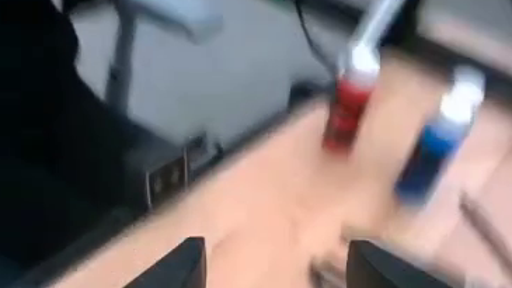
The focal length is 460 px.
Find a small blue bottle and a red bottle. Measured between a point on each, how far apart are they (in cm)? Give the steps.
Small blue bottle: pixel (446, 129), depth ≈ 37.2 cm
Red bottle: pixel (359, 73), depth ≈ 39.9 cm
Gap in the image plane ≈ 8.4 cm
Depth gap = 39.9 − 37.2 = 2.7 cm
Straight-line distance = √(gap in the image plane² + depth gap²) = √(8.4² + 2.7²) = 8.8 cm
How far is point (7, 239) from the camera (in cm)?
65.6
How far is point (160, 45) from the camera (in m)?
2.02
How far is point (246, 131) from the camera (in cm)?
47.8
